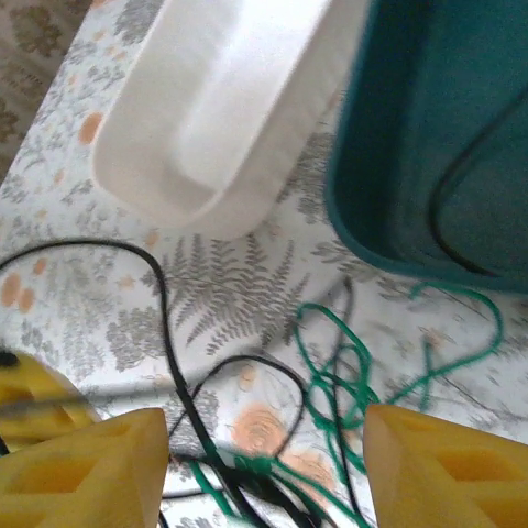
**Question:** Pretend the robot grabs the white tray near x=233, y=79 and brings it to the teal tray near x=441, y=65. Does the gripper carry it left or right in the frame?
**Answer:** right

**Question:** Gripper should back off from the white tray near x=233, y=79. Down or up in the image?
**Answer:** down

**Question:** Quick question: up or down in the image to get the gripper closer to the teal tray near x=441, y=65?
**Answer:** up

